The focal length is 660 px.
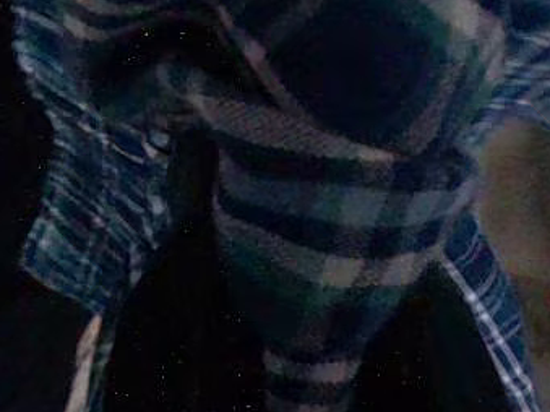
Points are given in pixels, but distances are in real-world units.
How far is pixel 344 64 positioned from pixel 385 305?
0.074 feet

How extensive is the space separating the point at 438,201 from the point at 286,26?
20 mm

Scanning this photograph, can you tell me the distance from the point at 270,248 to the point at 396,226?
11mm

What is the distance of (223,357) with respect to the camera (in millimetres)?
62

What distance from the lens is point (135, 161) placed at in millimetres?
125

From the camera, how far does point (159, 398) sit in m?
0.06

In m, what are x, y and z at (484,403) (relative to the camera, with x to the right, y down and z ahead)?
(0.019, 0.018, 0.064)

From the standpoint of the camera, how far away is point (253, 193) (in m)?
0.06

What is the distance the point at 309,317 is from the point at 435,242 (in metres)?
0.01

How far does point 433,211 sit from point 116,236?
96mm

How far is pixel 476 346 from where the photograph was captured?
67 mm

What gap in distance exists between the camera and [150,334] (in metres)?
0.06

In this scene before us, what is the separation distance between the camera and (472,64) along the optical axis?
58mm

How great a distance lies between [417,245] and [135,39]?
33 millimetres

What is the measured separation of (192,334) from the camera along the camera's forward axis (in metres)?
0.06

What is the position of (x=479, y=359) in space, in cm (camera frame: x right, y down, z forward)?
(1.9, 1.5, 6.6)

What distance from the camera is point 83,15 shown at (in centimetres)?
6.2

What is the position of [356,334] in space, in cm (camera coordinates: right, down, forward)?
(0.7, 1.2, 6.3)
